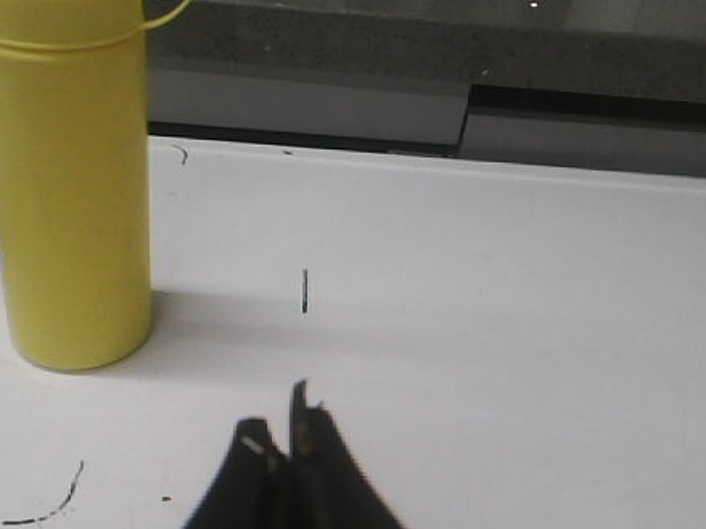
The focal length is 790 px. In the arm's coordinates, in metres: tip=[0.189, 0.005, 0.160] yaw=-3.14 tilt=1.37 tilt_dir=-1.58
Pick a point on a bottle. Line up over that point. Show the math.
Bottle: at (65, 158)
Going straight down, the gripper lands: below the image
Gap right in the image ≈ -0.077 m
Gap up in the image ≈ 0.177 m
Image right, in the arm's axes = (cos(yaw), sin(yaw)) = (cos(-3.14), sin(-3.14)) = (-1.000, -0.002)
Image up, in the arm's axes = (-sin(yaw), cos(yaw)) = (0.002, -1.000)
Move = gap right * image right + gap up * image up = -0.077 * (-1.000, -0.002) + 0.177 * (0.002, -1.000) = (0.077, -0.177) m
Target = tip + move = (0.189, 0.005) + (0.077, -0.177) = (0.266, -0.172) m
Length of the move = sqrt(0.077^2 + (-0.177)^2) = 0.193 m
Lined up already (within 0.02 m)? 0.193 >= 0.02, so no
